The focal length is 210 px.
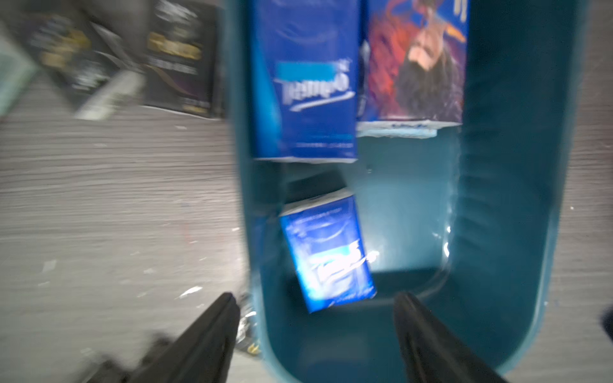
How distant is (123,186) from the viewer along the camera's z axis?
0.544ft

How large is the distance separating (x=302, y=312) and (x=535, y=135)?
0.179m

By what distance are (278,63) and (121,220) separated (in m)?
0.172

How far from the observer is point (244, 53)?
0.312ft

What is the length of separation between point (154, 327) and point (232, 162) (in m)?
0.155

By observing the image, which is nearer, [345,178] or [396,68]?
[396,68]

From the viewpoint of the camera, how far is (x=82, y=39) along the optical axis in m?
0.128

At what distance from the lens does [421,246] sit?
18.2 centimetres

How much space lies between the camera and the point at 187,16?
129 mm

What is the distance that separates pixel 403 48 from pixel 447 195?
4.77 inches

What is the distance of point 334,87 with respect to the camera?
0.332 feet

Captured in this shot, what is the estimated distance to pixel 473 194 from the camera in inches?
6.04

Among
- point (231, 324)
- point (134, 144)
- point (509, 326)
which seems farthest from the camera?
point (134, 144)

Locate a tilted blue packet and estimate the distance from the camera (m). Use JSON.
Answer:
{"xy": [328, 255], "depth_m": 0.140}

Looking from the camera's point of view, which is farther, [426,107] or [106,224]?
[106,224]

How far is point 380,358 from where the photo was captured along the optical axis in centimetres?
14.1

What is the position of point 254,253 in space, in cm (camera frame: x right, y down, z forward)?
(-2.8, 3.2, 10.6)

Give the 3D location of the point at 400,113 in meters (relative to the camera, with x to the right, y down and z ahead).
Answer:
(0.043, -0.032, 0.104)
